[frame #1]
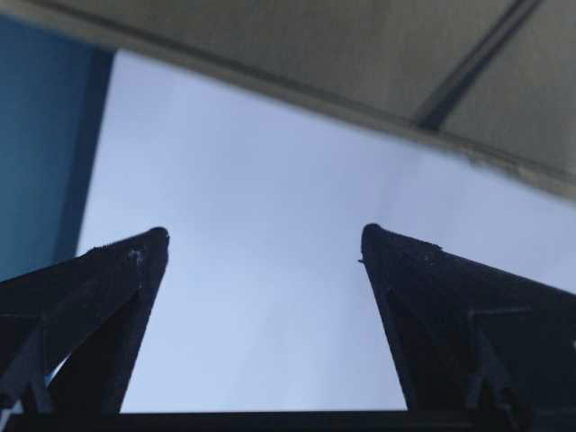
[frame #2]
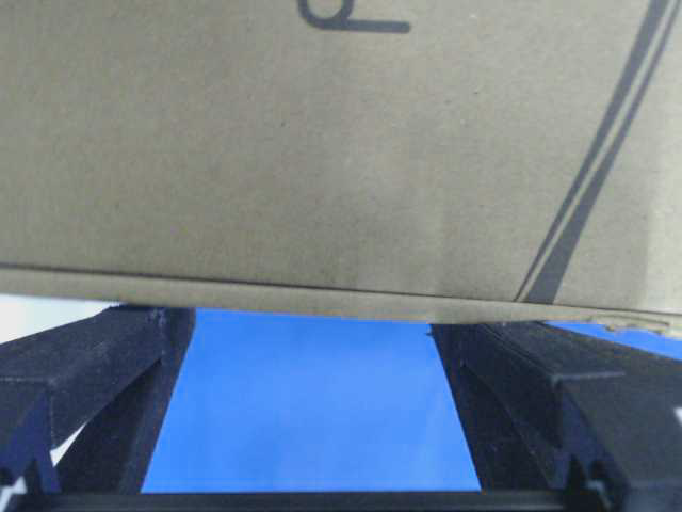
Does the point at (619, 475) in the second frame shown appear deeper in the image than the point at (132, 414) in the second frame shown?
No
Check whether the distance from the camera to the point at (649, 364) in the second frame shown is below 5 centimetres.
No
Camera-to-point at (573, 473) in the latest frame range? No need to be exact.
Close to 9 centimetres.
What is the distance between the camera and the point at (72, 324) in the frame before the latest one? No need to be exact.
Maybe 10 centimetres.
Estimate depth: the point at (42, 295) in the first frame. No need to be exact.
The depth is 11 centimetres.
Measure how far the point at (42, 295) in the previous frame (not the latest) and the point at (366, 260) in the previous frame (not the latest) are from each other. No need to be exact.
They're about 9 centimetres apart.
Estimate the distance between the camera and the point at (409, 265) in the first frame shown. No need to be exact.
It's 13 centimetres away.
